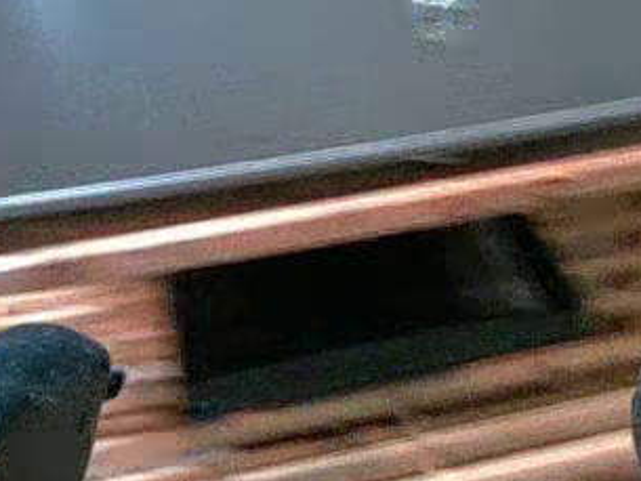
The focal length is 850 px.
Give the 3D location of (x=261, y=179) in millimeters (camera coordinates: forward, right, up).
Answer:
(360, -25, 25)

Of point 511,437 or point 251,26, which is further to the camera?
point 511,437

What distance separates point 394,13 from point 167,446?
0.296 metres

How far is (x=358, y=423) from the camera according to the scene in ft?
1.688

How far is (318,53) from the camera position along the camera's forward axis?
1.114 feet

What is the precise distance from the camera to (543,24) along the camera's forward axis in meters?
0.356

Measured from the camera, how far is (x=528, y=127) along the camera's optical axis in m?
0.374

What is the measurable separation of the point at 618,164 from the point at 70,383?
0.333 m

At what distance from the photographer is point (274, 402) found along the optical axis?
503mm

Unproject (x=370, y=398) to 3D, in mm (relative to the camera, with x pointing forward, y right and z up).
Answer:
(515, 31, -96)

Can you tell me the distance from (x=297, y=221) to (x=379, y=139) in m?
0.052

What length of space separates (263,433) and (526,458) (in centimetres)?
15.3

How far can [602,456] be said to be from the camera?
476mm

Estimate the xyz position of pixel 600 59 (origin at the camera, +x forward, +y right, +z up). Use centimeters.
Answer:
(37.2, 12.0, 7.8)

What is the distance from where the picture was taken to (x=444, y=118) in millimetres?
369

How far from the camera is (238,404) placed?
1.640 feet

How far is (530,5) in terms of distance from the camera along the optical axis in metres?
0.350

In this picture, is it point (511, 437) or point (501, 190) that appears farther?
point (511, 437)

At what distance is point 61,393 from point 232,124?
0.267m

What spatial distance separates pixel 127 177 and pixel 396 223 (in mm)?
113
